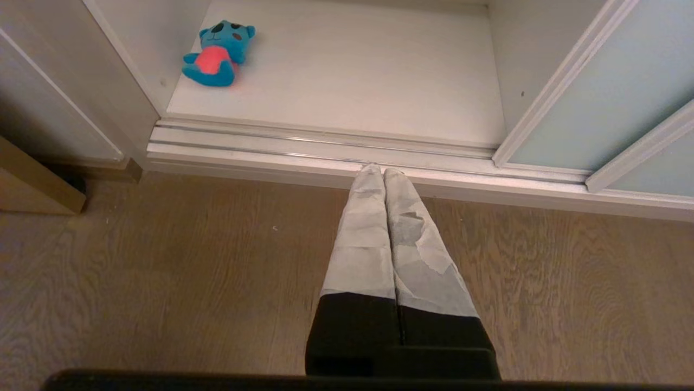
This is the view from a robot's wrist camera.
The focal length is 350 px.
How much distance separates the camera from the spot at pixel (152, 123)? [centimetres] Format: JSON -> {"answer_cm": 74.2}
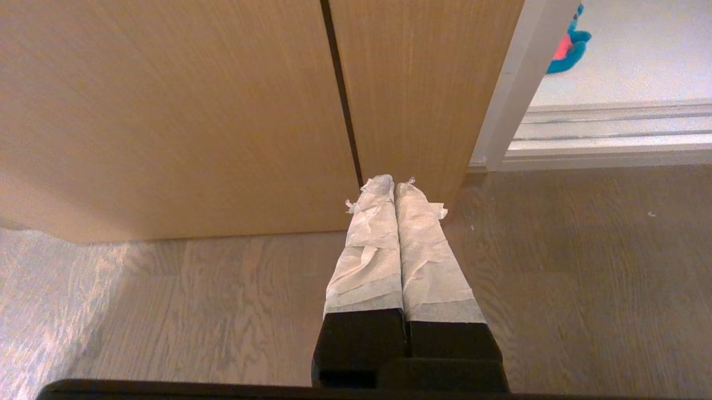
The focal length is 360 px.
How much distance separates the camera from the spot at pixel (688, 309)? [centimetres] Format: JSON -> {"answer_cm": 63.2}
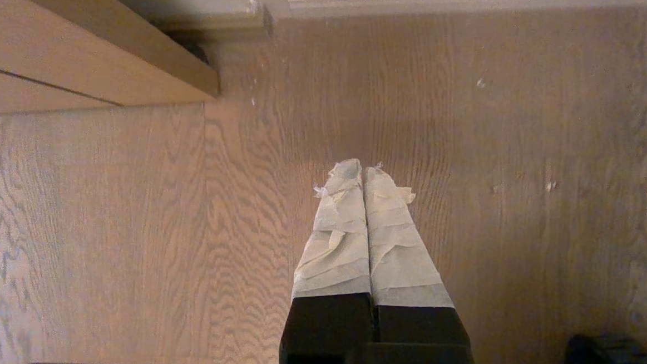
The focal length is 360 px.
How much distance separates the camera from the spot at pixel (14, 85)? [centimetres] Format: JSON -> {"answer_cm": 42.4}
